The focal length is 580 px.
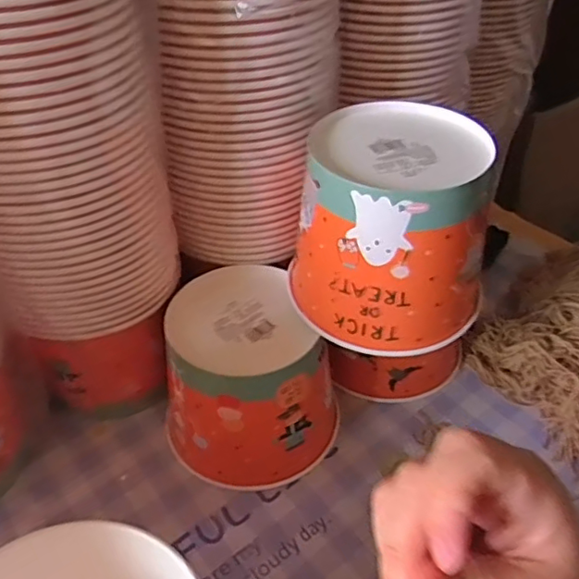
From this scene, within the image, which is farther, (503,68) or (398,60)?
(503,68)

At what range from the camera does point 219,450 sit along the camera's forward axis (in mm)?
492

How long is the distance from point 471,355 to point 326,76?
0.331 meters

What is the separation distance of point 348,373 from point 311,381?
0.369 feet

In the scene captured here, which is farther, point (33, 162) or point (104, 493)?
point (104, 493)

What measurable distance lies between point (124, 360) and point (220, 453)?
0.378 feet

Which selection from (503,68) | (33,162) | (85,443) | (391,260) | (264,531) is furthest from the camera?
(503,68)

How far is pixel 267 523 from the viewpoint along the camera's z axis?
0.482 metres

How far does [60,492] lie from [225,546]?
0.156 metres

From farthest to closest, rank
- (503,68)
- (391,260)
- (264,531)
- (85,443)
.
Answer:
(503,68) → (85,443) → (264,531) → (391,260)

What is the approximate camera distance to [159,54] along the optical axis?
0.402 m

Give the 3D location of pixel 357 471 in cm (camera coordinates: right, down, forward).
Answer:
(6.2, 16.7, 53.1)

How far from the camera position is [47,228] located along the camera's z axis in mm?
382

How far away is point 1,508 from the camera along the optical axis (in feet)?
1.626

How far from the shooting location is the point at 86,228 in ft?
1.295

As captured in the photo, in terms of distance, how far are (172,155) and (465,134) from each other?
227 millimetres

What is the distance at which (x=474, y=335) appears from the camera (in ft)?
2.048

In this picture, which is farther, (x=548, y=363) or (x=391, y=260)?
(x=548, y=363)

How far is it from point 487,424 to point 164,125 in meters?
0.415

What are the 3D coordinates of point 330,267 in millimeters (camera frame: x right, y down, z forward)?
(30, -16, 423)

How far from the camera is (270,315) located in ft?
1.612

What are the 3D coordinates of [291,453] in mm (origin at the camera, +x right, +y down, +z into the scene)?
(2, 139, 492)

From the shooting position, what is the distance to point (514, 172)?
46.14 inches
